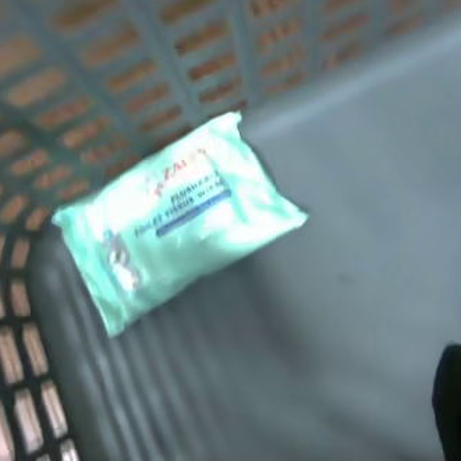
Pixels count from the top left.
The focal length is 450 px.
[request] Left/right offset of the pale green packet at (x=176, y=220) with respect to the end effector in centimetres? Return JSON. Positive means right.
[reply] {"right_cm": -0.7}
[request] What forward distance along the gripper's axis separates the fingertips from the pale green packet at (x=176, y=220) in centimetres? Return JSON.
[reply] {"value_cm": 16.8}
